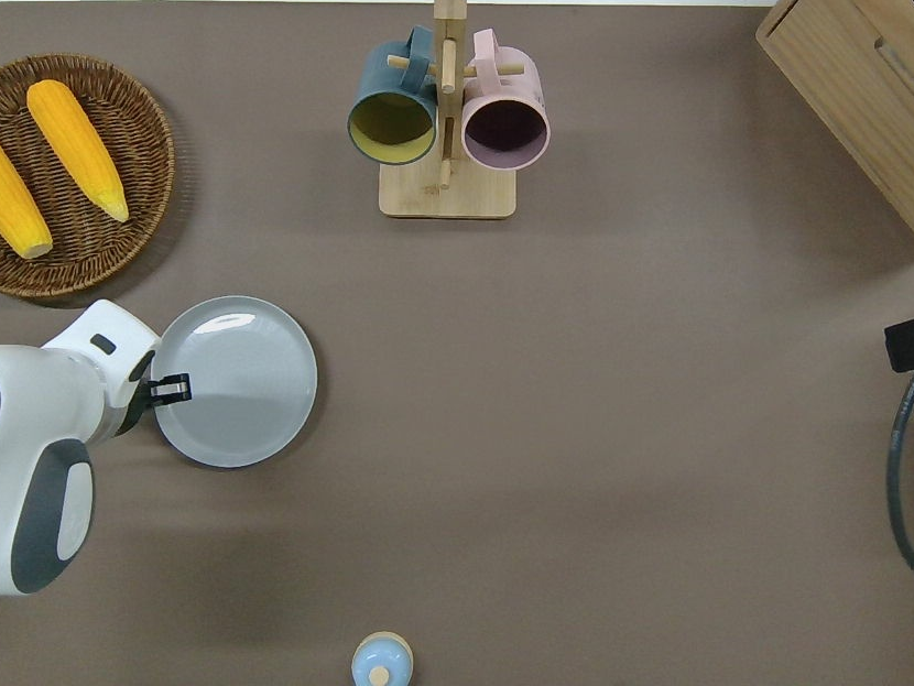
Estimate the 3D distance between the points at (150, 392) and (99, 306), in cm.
11.2
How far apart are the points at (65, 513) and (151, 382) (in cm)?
20.2
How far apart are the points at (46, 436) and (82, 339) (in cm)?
11.7
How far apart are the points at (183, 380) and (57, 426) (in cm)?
20.4
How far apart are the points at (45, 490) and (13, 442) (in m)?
0.04
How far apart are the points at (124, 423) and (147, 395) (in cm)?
3.5
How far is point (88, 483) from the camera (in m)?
0.57
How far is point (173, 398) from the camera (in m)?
0.76
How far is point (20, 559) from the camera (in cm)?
51.8
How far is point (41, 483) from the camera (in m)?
0.53
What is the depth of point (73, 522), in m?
0.56
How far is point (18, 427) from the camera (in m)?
0.51
